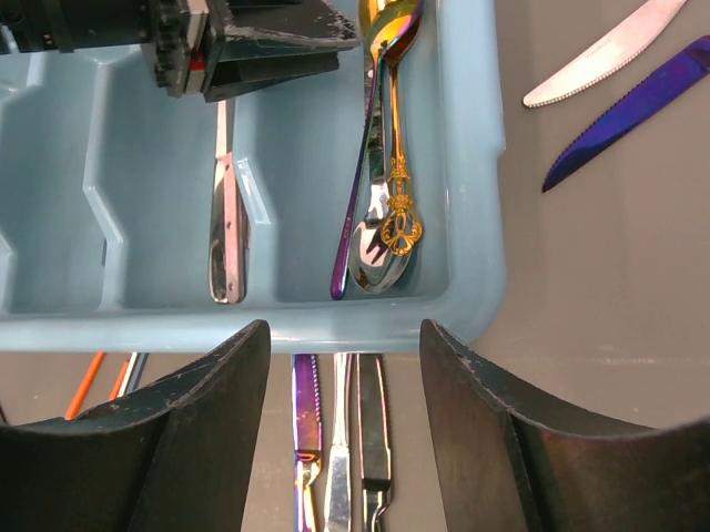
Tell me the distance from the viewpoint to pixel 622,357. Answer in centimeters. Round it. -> 23 cm
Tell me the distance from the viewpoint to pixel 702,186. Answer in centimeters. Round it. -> 23 cm
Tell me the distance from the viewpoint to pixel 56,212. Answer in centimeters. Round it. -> 37 cm
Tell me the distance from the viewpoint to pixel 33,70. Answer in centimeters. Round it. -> 38 cm
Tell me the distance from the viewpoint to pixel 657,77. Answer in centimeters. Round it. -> 25 cm
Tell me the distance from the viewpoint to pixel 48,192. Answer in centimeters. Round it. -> 37 cm
